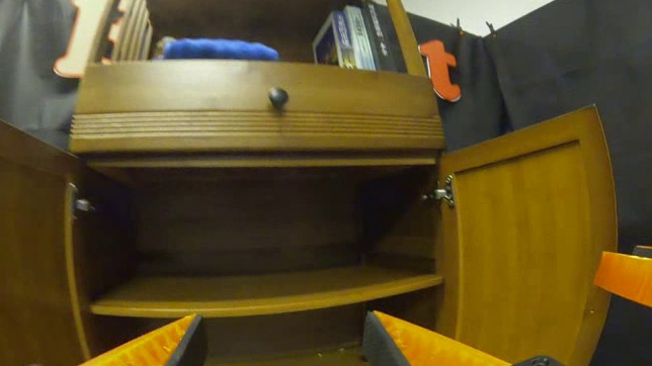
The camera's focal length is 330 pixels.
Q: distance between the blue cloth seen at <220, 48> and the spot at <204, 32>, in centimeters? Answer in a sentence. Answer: The distance from the blue cloth seen at <220, 48> to the spot at <204, 32> is 44 cm.
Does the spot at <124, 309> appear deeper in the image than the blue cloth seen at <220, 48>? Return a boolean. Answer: False
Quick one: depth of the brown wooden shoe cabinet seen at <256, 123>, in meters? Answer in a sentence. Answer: Relative to the camera, the brown wooden shoe cabinet seen at <256, 123> sits at a depth of 0.39 m.
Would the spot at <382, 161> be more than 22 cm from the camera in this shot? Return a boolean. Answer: True
